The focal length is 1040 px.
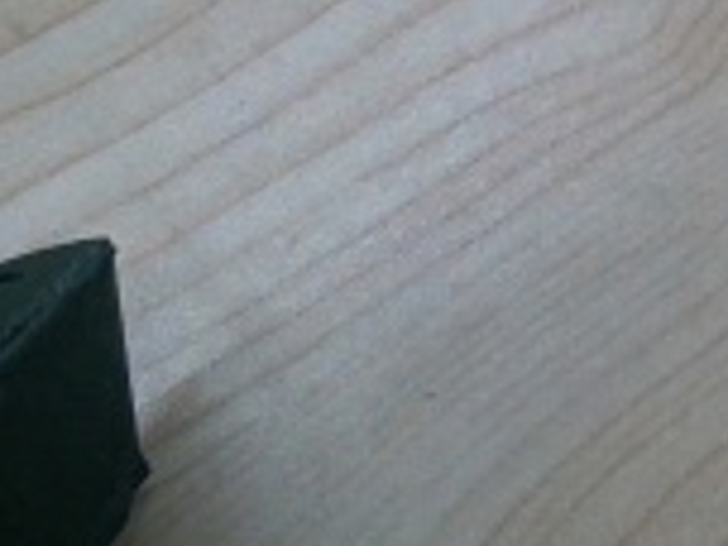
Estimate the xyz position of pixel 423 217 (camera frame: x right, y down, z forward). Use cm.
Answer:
(0.7, -0.6, 11.7)

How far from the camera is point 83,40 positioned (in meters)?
0.131

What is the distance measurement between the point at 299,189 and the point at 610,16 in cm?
4.5

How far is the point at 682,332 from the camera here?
0.109 metres

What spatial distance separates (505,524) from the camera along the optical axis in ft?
0.331

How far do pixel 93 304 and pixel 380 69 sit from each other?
0.175ft

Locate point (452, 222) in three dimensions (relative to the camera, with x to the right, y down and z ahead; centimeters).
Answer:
(1.0, -0.5, 11.7)

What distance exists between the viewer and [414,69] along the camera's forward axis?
0.126m

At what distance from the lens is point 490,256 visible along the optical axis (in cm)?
11.5

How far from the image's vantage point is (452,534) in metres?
0.101

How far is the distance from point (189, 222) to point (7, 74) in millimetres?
31

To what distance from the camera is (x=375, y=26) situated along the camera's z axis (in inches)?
5.10

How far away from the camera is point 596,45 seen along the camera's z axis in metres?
0.126

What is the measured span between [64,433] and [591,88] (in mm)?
74

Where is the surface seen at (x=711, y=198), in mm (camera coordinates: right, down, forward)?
(40, -8, 116)

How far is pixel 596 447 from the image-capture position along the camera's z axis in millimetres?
104

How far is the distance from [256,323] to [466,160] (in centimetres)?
3.1
